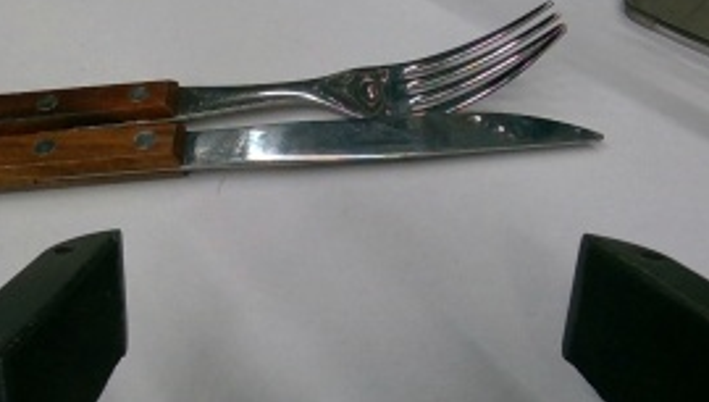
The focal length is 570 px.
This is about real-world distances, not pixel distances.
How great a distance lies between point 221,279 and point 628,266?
8.3cm

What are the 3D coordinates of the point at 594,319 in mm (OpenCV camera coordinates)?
(35, 18, 89)

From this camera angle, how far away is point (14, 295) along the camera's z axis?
2.66 inches

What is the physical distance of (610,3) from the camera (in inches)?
7.41

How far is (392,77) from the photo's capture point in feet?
0.532

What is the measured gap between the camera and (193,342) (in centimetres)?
11.9

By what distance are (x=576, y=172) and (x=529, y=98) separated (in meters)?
0.028

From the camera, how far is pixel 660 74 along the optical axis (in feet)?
0.553

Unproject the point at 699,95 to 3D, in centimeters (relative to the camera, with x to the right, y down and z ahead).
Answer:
(9.1, -2.8, 16.3)

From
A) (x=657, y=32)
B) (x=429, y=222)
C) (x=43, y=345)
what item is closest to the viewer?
(x=43, y=345)

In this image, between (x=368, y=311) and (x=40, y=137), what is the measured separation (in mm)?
97

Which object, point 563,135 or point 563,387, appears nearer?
point 563,387

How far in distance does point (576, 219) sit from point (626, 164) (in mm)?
22

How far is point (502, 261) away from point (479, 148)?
0.032m

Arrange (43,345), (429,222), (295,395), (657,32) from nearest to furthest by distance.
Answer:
1. (43,345)
2. (295,395)
3. (429,222)
4. (657,32)

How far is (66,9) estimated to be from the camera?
195 mm

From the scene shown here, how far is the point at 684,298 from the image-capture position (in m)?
0.075

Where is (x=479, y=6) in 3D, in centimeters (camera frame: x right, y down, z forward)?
(3.8, -6.1, 18.7)

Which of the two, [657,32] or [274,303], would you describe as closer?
[274,303]

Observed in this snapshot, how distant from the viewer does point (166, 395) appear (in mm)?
113

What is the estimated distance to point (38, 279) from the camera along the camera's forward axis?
72mm

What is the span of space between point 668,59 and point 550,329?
0.096 m

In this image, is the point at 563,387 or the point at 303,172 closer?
the point at 563,387
